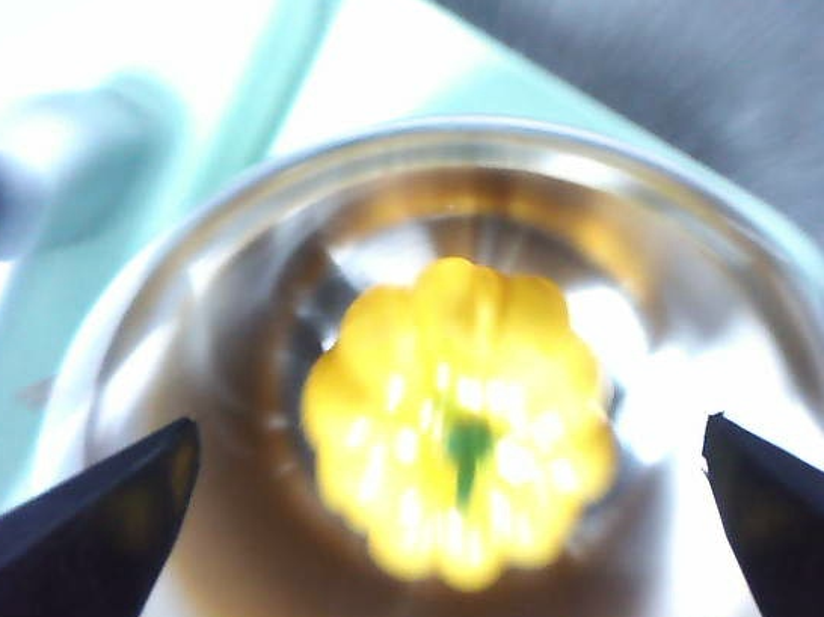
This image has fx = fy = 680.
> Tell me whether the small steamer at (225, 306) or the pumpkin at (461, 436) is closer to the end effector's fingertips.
The pumpkin.
